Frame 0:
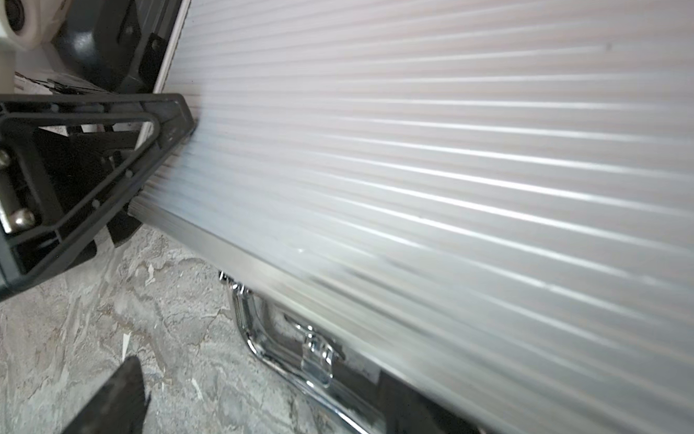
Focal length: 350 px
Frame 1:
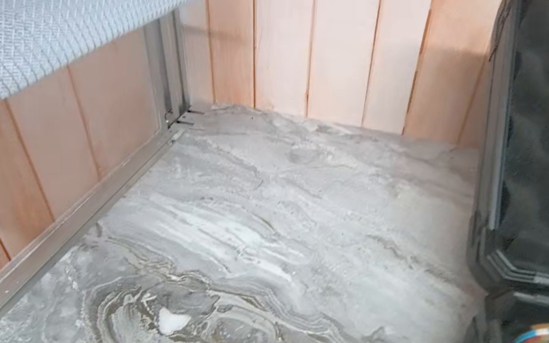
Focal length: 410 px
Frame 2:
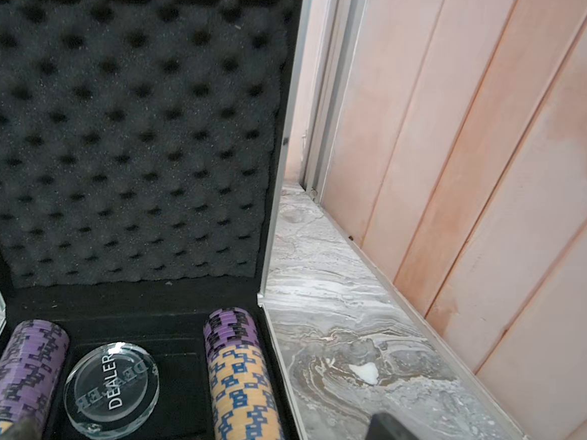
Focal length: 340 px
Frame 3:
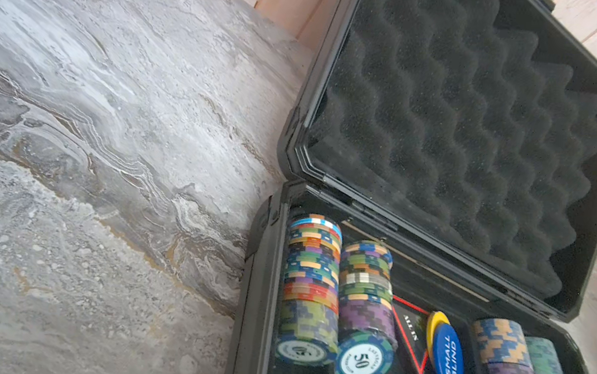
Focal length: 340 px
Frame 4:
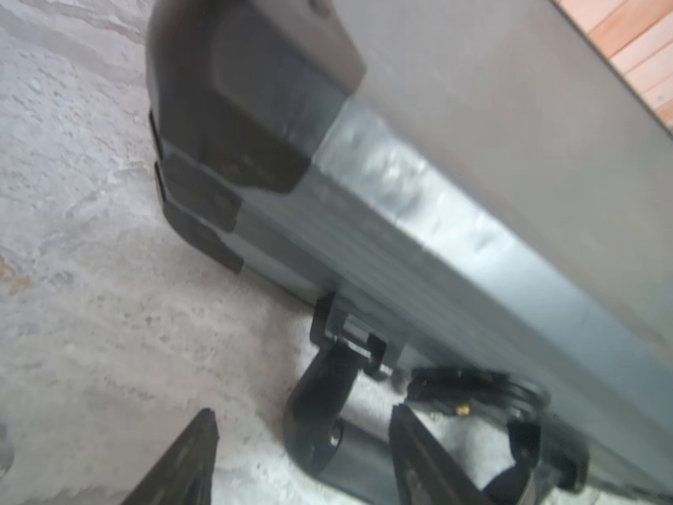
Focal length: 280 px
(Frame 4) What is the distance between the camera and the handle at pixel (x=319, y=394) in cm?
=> 11.1 cm
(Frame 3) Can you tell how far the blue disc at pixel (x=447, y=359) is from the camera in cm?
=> 26.3 cm
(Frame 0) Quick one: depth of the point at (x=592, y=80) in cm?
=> 7.3 cm
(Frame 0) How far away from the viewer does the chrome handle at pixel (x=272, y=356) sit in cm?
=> 17.1 cm
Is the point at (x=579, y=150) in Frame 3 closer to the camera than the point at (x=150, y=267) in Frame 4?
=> nope
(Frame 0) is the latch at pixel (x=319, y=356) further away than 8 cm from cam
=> yep
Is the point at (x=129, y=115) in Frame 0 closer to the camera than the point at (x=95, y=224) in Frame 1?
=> yep
